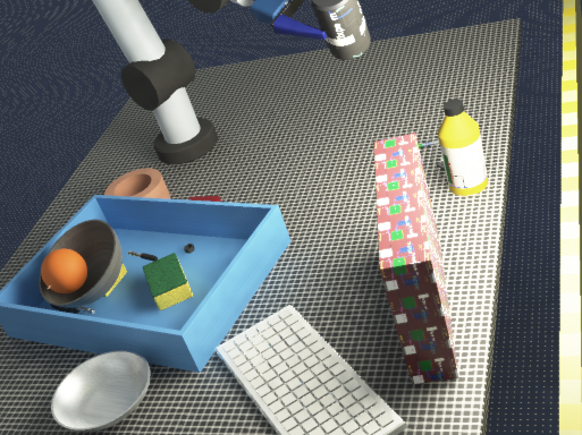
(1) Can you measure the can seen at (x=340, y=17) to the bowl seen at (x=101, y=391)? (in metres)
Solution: 0.65 metres
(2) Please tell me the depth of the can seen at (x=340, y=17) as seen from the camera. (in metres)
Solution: 1.26 metres
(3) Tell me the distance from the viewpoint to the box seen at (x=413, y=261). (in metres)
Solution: 0.98 metres
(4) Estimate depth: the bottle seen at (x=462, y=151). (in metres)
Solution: 1.34 metres
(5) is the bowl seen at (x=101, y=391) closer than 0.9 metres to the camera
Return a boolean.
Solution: False
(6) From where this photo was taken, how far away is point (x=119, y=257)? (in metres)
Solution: 1.36 metres
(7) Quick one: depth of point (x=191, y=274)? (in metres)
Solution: 1.42 metres
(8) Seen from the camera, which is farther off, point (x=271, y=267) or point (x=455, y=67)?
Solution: Point (x=455, y=67)
